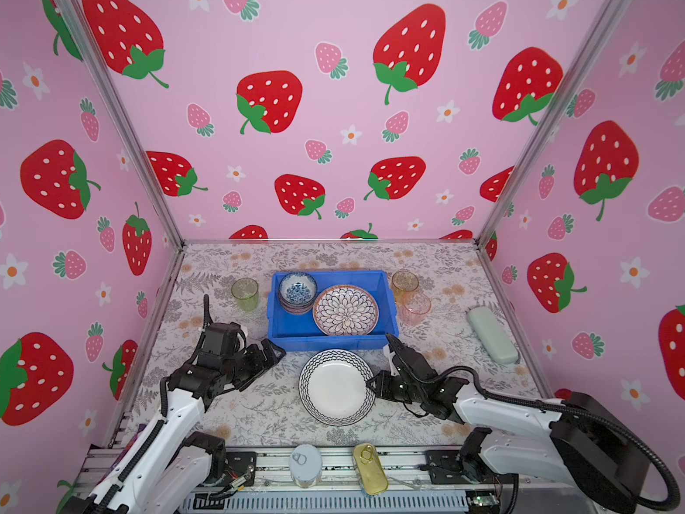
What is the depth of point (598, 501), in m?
0.442
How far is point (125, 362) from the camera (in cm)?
93.7
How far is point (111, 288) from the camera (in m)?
0.862
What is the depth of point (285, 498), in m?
0.722
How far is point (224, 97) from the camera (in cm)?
87.9
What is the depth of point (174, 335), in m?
0.987
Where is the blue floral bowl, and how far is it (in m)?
(297, 288), 1.008 m
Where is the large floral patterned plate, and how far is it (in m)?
(340, 310), 1.027 m
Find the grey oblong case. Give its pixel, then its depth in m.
(483, 320), 0.982 m
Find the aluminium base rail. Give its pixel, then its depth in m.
(252, 482), 0.729 m
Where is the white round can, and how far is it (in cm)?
(306, 461), 71.7 cm
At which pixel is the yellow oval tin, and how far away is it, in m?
(375, 482), 0.696 m
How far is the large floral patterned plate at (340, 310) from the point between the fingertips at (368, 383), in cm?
24.6
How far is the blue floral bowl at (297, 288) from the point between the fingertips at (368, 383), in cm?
35.0
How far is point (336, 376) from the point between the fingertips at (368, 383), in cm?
8.9
